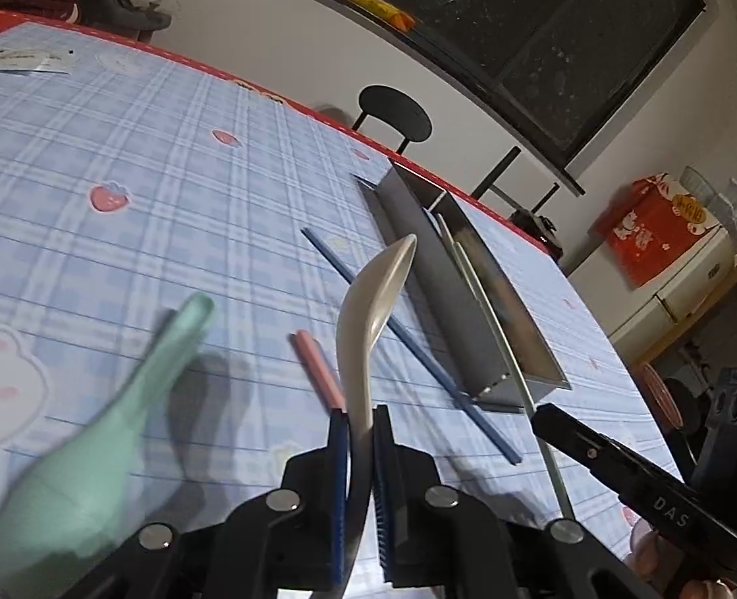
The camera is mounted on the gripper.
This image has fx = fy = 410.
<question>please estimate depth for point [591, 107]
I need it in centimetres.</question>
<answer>I'd say 160.6 centimetres.</answer>
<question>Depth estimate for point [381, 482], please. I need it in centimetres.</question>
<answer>8.3 centimetres from the camera.</answer>
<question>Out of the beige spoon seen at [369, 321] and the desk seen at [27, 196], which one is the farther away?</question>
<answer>That's the desk.</answer>
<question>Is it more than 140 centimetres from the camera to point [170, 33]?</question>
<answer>No</answer>
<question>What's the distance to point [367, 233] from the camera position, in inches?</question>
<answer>It's roughly 14.1 inches from the lens.</answer>
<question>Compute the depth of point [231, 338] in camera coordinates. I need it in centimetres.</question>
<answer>I'd estimate 18.7 centimetres.</answer>
